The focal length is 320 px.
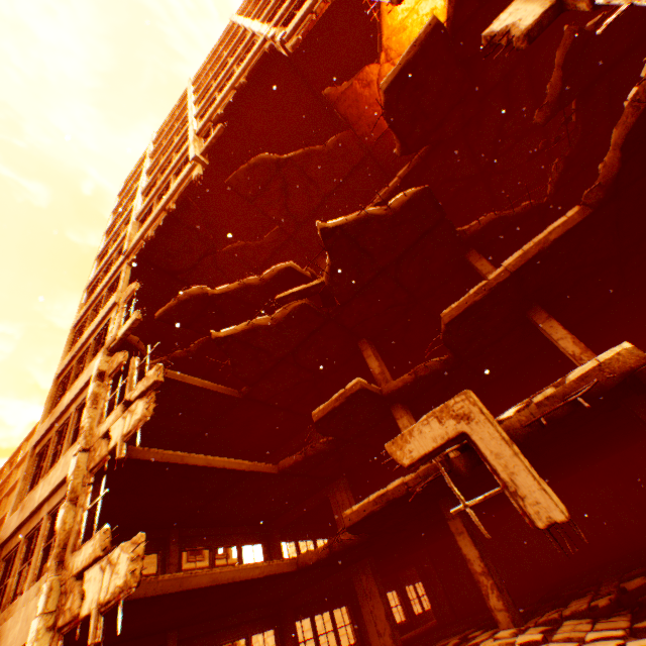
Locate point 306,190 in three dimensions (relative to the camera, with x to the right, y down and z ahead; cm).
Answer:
(-74, -587, 1428)

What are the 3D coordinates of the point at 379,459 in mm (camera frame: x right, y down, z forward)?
(2451, 5984, 14133)

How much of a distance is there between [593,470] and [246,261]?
675 inches

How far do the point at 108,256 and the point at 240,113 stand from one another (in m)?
9.68

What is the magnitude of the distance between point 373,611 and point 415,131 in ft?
53.9

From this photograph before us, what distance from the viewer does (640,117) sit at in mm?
5531

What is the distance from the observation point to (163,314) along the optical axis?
12.2 metres

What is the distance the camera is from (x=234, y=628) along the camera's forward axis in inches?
474

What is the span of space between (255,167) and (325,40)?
603 centimetres

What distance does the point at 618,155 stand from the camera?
243 inches

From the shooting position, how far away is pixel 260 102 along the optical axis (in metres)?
14.1

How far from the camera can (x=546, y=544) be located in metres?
12.8

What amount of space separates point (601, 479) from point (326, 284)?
42.8 ft

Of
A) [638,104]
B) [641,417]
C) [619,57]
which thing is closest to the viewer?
[638,104]

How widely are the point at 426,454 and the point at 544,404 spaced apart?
1941mm

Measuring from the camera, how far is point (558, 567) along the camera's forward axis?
12.3 metres

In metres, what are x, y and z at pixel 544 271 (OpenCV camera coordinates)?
(5.63, -1.32, 8.21)

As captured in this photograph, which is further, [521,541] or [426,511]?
[521,541]

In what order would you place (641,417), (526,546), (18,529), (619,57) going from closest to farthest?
(641,417) < (619,57) < (18,529) < (526,546)

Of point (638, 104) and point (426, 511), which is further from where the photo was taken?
point (426, 511)

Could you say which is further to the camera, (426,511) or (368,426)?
(368,426)

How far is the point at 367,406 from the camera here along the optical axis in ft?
34.8

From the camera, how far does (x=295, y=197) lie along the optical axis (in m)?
14.4
